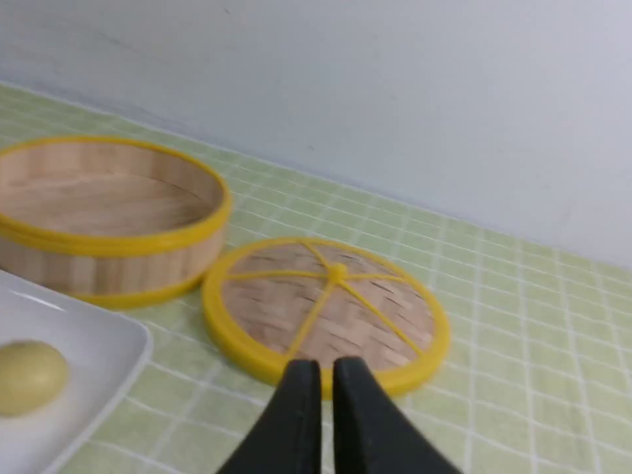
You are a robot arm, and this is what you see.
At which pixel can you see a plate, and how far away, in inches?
(84, 336), 17.0 inches
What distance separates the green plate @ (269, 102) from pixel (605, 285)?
I don't see any green plate in this image.
